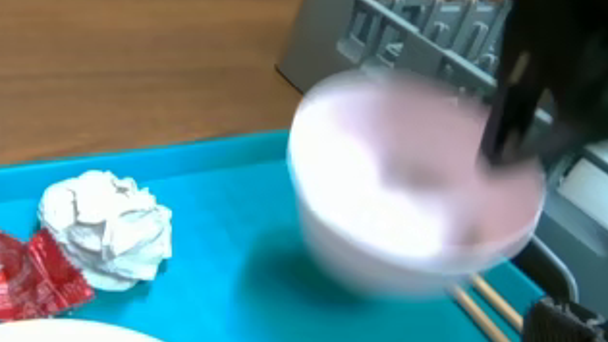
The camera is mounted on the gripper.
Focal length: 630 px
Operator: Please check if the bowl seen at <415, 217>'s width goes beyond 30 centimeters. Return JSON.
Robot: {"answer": false}
